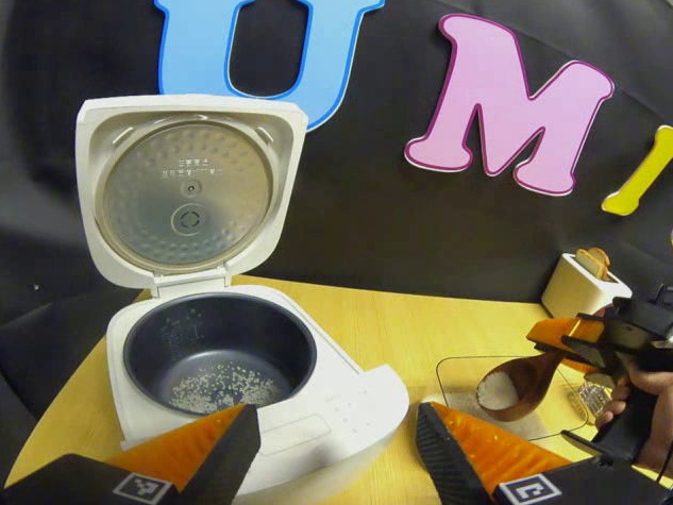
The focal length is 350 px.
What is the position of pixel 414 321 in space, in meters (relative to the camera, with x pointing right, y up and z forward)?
(0.158, -0.159, 0.668)

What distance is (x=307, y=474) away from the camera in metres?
0.171

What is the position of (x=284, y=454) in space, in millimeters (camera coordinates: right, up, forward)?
(-34, -147, 182)

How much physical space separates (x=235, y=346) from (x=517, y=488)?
0.430 m

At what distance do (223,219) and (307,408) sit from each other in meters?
0.261

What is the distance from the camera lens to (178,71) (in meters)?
0.400

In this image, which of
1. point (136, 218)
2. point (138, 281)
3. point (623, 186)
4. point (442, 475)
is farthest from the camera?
point (623, 186)

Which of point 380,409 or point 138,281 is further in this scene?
point 138,281

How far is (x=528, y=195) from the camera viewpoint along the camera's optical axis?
56.8 centimetres

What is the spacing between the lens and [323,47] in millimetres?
399

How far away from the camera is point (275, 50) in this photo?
15.68 inches

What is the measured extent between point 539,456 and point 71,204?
749 mm

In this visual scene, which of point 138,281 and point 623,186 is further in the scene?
point 623,186

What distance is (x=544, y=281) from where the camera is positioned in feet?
2.389

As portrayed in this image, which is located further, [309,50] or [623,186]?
[623,186]

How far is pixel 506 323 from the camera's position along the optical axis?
70.4 centimetres

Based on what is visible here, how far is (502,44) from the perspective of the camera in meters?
0.381

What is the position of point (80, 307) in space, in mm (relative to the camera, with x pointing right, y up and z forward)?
(-592, -140, 616)

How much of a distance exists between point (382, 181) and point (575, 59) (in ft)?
1.445

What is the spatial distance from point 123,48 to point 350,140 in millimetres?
410

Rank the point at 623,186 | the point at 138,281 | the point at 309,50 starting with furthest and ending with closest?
the point at 623,186, the point at 309,50, the point at 138,281

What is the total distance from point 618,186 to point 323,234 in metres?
0.653

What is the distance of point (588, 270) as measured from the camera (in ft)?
2.119
